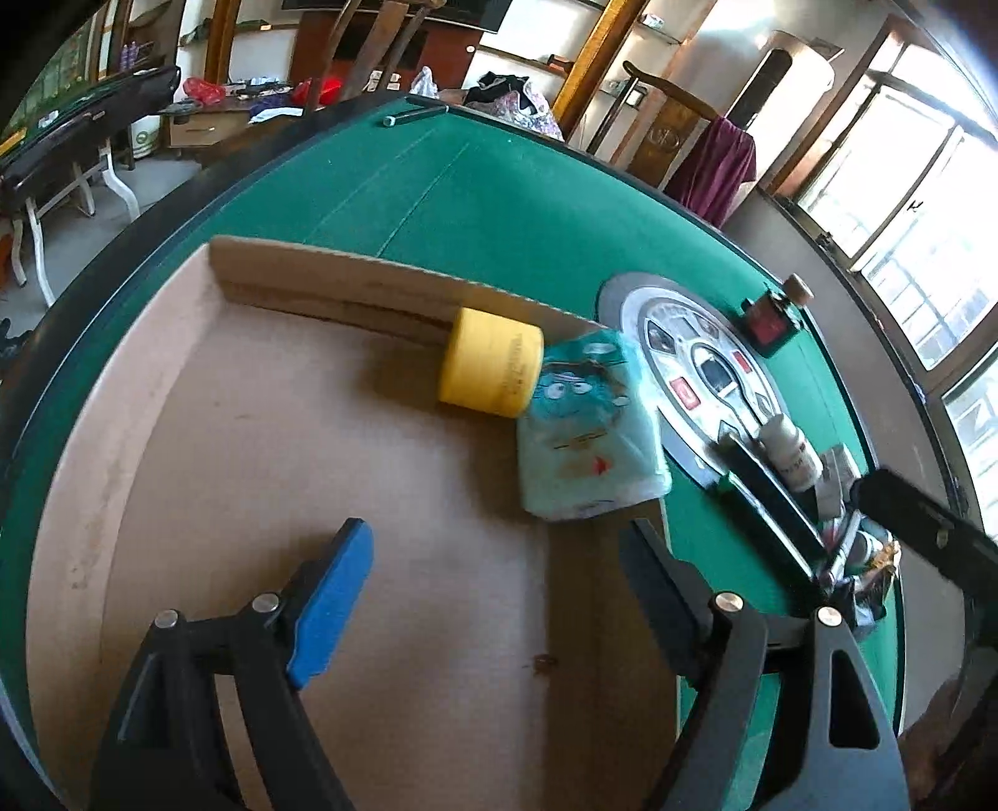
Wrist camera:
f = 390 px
**Question:** Taking max over x of the image's centre point and the cardboard box at (265,407), which would be picked, the centre or the object?
Options: the centre | the object
**Answer:** the centre

**Question:** To crop the small white bottle at (791,454) out of this picture while leaving the yellow tape roll in, which edge, left or right, should the crop come from?
Options: right | left
**Answer:** right

**Question:** To carry the yellow tape roll over to the small white bottle at (791,454), should the arm head toward the right side of the frame?
Options: no | yes
**Answer:** yes

**Question:** After a top-bottom mirror of this image, would the part of the cardboard box at (265,407) sit in the left or right half?
Options: left | right
**Answer:** left

**Question:** Which would a lidar pulse from the camera bounce back from sooner: the yellow tape roll or the small white bottle at (791,454)?
Options: the yellow tape roll | the small white bottle
**Answer:** the yellow tape roll

